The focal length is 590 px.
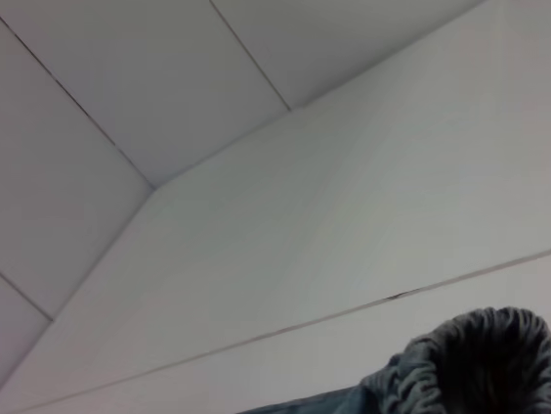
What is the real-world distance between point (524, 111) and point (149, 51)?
2.196 feet

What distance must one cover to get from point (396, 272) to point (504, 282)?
0.10 metres

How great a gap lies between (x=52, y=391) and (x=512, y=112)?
62.5cm

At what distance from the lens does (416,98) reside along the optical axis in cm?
73.0

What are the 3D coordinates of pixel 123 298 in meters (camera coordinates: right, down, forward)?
(-0.219, 0.131, 0.855)

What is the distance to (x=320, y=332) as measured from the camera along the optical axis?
1.541 feet

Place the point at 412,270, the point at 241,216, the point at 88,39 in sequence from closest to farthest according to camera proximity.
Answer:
the point at 412,270
the point at 241,216
the point at 88,39

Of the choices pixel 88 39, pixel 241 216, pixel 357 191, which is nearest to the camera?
pixel 357 191

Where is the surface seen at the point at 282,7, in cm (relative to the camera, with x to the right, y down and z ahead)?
(1.1, -30.4, 91.1)

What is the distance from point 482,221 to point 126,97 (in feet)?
2.58

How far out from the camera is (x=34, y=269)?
0.96m

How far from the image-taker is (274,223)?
0.71m

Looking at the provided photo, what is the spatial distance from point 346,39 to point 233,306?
19.60 inches

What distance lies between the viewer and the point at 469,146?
551 mm

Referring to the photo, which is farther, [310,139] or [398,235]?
[310,139]

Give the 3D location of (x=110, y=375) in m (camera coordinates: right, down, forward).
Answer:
(-0.186, 0.190, 0.671)

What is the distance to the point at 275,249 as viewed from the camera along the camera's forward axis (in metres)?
0.65

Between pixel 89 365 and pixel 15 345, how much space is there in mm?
244

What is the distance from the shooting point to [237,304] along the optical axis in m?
0.60

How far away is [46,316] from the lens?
3.160 feet

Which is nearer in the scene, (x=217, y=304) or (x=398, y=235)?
(x=398, y=235)

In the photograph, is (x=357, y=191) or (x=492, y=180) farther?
(x=357, y=191)

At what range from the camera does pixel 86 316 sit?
2.949 ft
